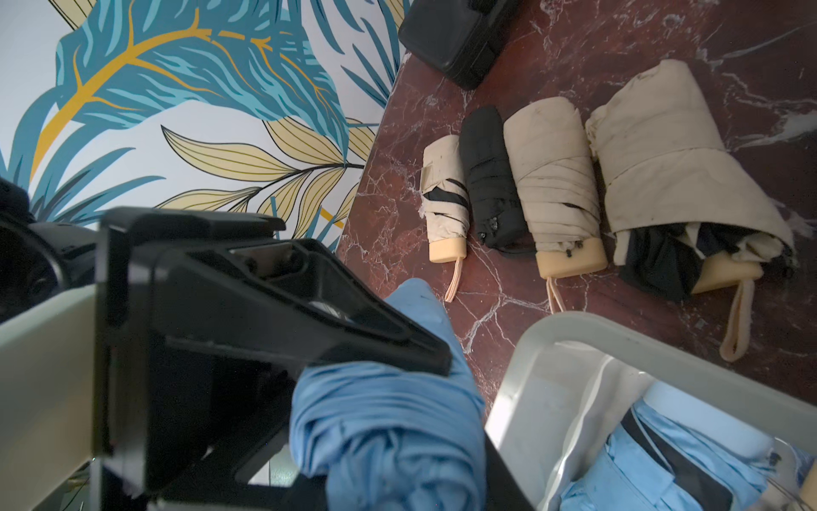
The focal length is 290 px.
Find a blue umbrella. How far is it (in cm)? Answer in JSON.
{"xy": [388, 424], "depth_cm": 6.3}
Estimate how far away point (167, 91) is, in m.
0.46
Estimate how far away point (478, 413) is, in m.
0.07
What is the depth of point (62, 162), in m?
0.43
